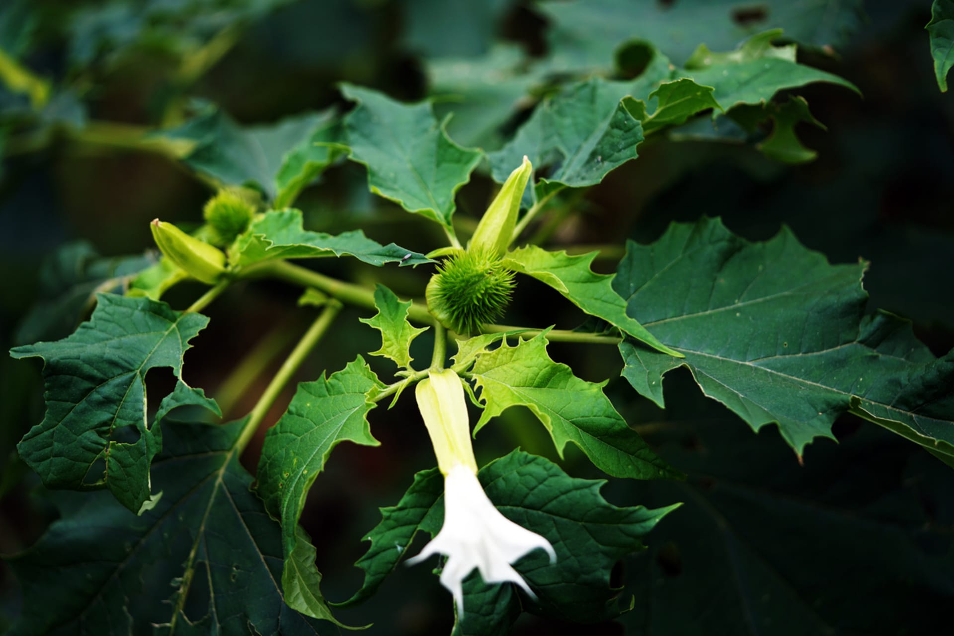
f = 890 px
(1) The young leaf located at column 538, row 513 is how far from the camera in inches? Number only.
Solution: 11.4
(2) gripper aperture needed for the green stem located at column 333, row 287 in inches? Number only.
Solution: 0.3
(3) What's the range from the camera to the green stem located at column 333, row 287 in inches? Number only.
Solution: 15.4
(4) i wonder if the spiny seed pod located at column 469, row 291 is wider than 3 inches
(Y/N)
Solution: N
